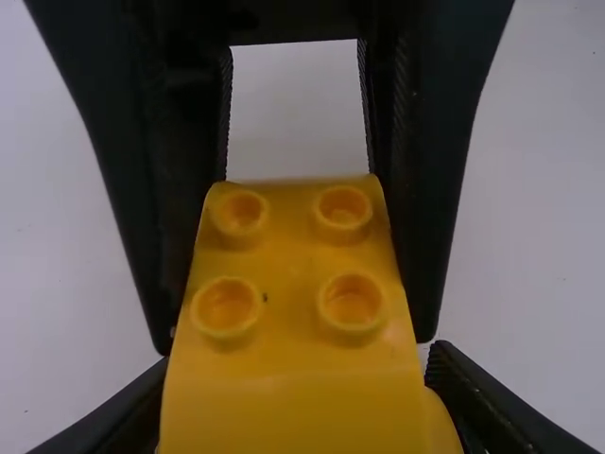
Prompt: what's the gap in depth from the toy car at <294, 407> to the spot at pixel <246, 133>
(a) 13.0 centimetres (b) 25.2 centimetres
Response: a

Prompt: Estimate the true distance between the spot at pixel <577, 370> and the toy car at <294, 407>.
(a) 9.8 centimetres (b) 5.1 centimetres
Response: a

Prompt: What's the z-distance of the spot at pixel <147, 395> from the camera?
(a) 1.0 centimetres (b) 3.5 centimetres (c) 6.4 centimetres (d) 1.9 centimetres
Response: c

